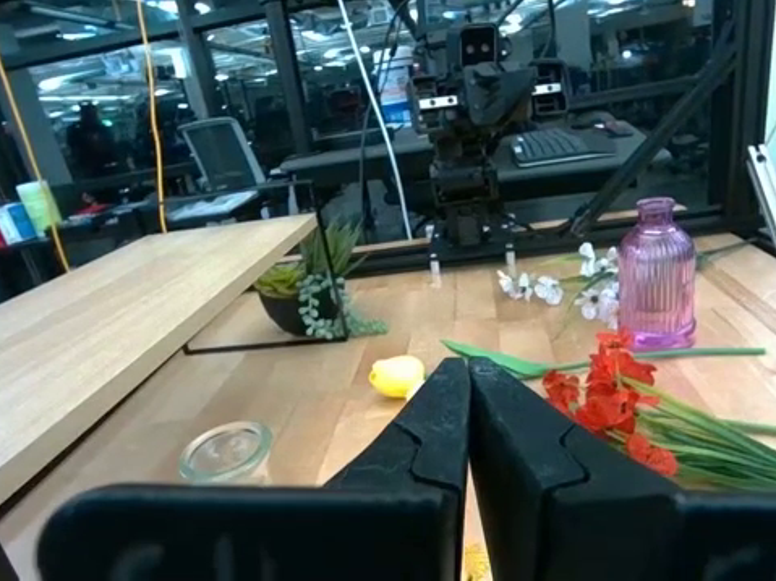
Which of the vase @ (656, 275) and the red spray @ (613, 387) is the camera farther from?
vase
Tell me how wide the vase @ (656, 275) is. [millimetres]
62
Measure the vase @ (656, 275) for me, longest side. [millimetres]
129
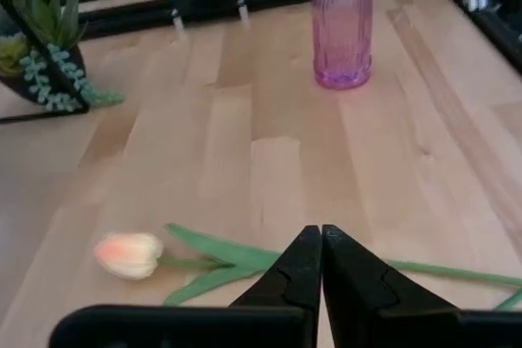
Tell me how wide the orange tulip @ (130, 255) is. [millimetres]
33
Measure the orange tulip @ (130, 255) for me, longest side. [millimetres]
48
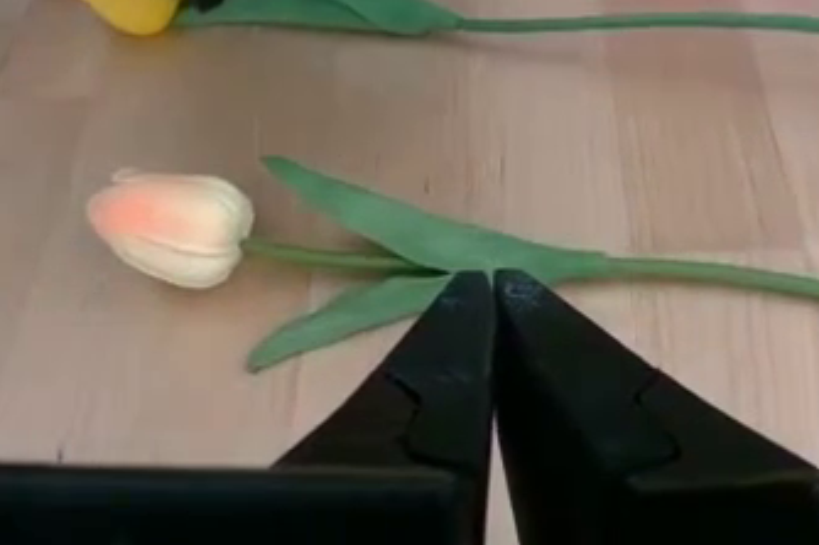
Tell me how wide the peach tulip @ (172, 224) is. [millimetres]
32
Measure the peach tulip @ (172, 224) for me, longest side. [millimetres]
48
